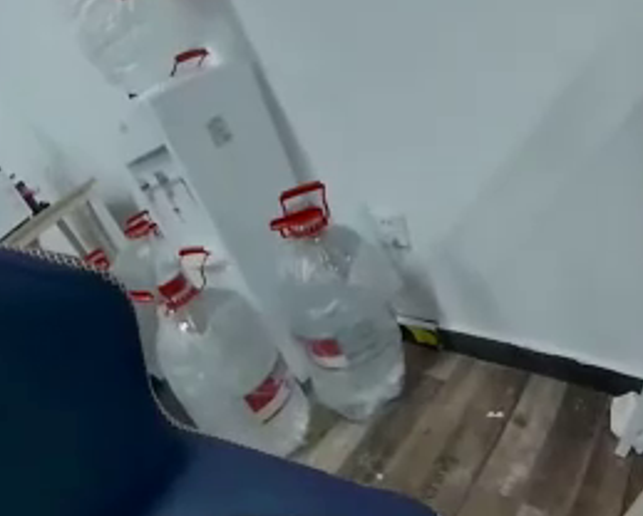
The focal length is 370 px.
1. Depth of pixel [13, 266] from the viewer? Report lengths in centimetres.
Around 35.1 centimetres.
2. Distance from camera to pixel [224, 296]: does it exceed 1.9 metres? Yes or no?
No.
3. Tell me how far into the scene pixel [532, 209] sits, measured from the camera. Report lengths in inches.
Around 28.0 inches.
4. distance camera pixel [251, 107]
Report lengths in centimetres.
Around 95.7 centimetres.
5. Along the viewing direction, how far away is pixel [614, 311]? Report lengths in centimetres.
Around 67.3 centimetres.
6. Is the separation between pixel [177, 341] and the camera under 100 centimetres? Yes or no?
Yes.
